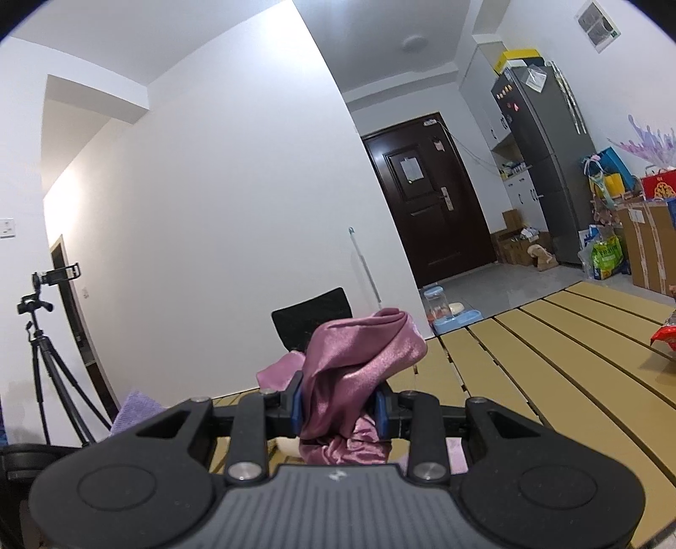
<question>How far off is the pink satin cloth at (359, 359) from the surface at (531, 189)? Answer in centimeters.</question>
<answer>That's roughly 376 cm.</answer>
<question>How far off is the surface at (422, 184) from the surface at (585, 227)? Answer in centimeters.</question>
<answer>That's roughly 231 cm.</answer>
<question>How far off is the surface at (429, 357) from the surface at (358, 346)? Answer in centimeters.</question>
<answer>That's roughly 44 cm.</answer>
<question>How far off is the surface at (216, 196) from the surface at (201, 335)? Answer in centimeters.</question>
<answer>That's roughly 96 cm.</answer>
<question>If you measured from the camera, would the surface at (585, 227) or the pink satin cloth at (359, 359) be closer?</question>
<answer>Should be the pink satin cloth at (359, 359).</answer>
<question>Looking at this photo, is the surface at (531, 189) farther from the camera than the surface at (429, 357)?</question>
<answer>Yep.</answer>
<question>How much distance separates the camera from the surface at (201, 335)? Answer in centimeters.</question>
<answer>Somewhere near 205 cm.</answer>
